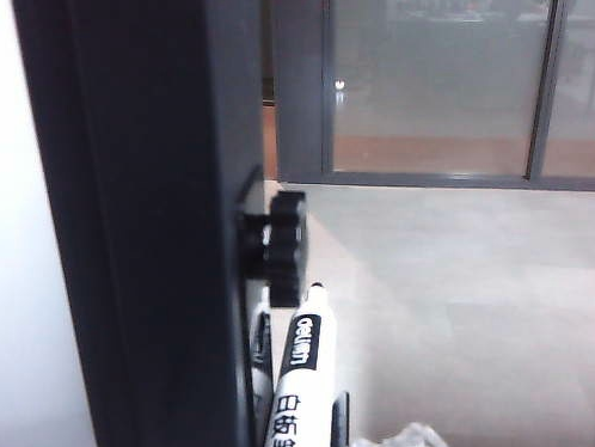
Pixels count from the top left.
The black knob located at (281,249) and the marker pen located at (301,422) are 4.4 centimeters apart.
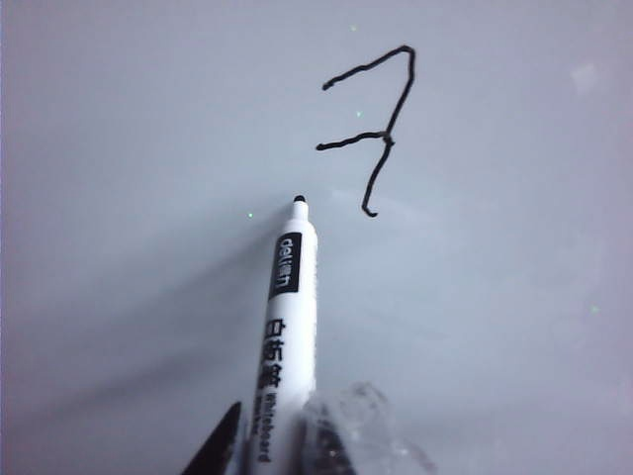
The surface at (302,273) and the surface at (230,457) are 6.0 centimeters apart.
